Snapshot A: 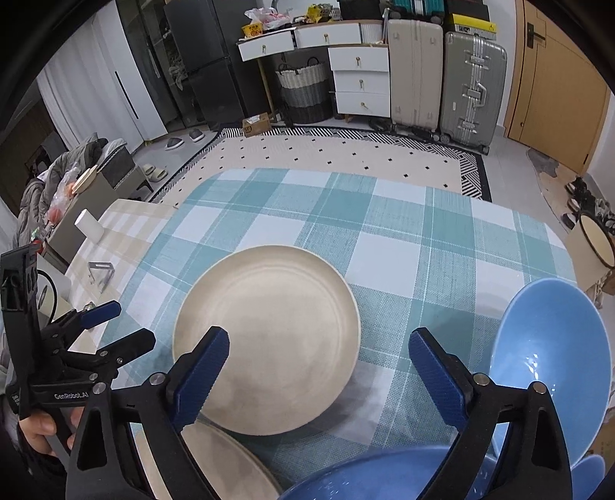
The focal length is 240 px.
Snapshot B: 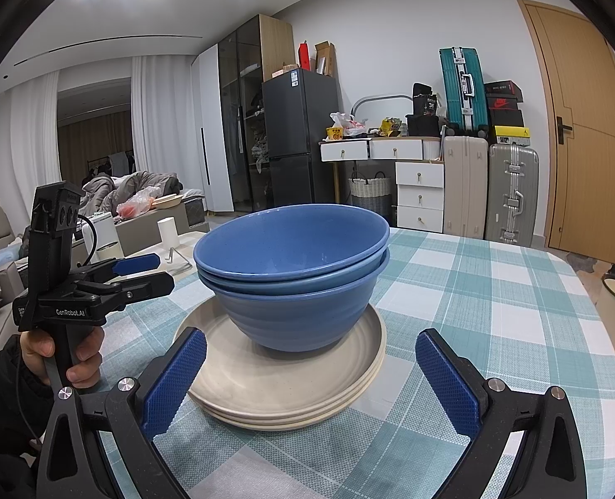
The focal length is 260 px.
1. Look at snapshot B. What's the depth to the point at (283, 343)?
8.7 inches.
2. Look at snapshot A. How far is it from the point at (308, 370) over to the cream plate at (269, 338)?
2.2 inches.
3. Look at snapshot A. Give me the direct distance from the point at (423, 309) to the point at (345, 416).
5.6 inches.
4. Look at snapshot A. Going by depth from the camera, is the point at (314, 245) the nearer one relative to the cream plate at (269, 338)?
Nope.
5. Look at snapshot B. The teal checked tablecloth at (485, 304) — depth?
12.2 inches.
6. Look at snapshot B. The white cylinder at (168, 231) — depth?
41.0 inches.
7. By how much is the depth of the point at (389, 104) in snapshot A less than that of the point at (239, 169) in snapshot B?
81.2 inches.
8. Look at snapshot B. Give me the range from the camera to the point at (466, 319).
11.5 inches.
